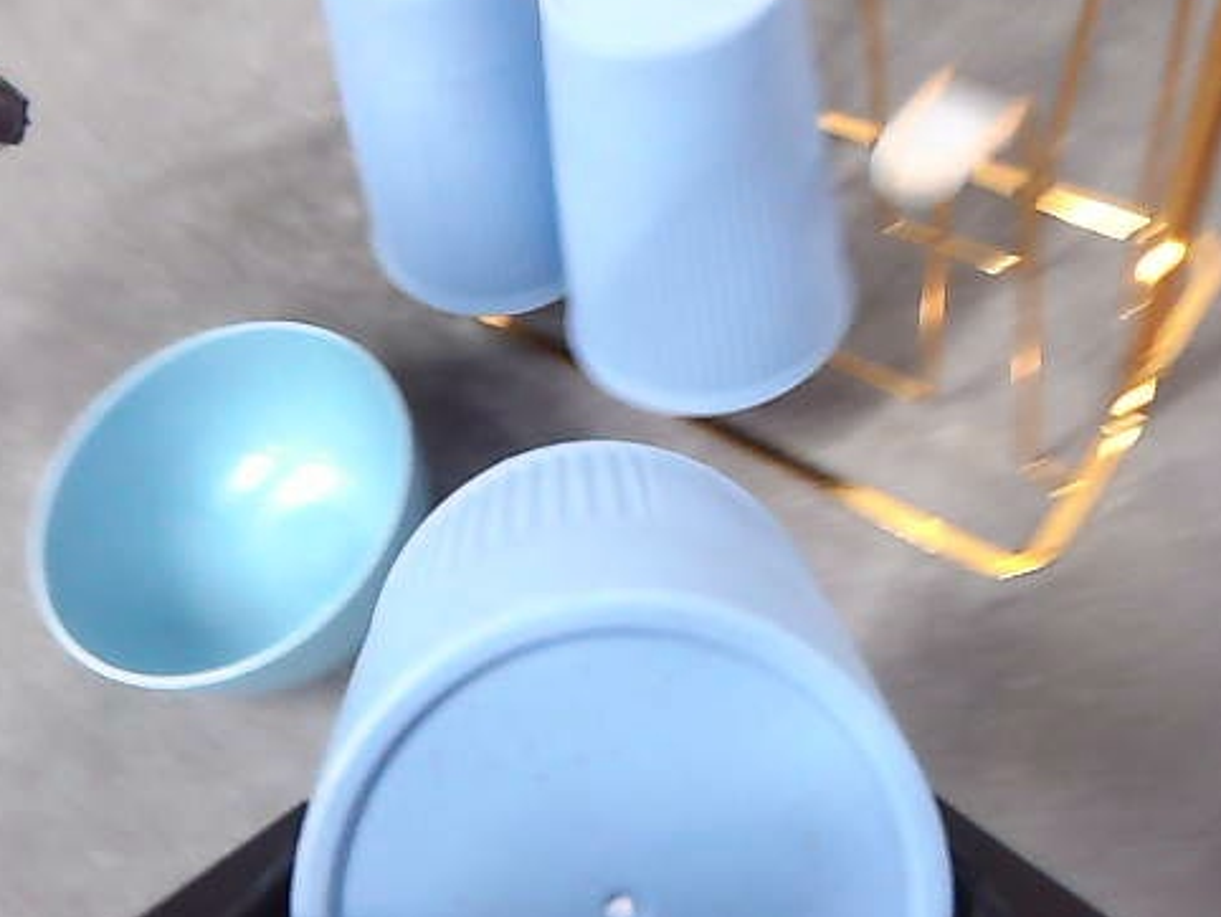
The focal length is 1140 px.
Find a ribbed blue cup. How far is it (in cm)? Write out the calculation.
Position in the image: (616, 824)
Edge pixels: (310, 808), (933, 808)
Span in pixels = 933 - 310 = 623 px
Real span: about 5.1 cm
Depth = focal length * real span / span in pixels = 1140 * 5.1 / 623 = 9.3 cm
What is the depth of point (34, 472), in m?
0.434
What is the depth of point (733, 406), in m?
0.319
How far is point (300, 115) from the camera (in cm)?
48.6
